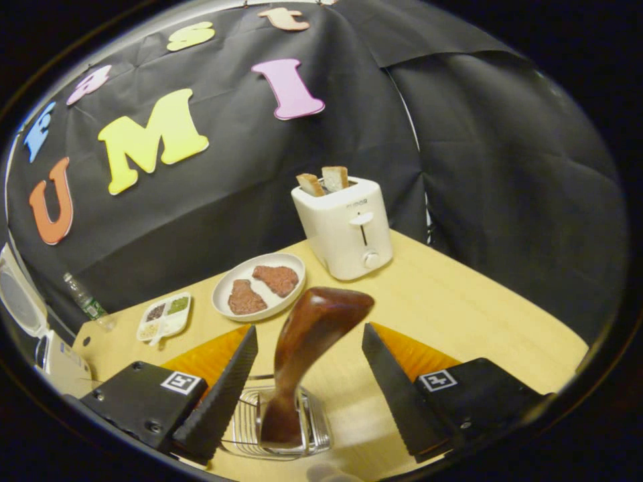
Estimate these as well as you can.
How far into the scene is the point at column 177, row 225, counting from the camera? The image puts the point at column 177, row 225 at a depth of 52.4 centimetres.
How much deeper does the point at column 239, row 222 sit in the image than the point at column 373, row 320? How much farther the point at column 239, row 222 is than the point at column 373, row 320 from the camera: 32.2 centimetres.
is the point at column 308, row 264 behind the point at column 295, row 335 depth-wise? Yes.
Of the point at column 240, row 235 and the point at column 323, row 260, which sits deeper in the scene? Between the point at column 240, row 235 and the point at column 323, row 260, the object deeper in the scene is the point at column 240, row 235.
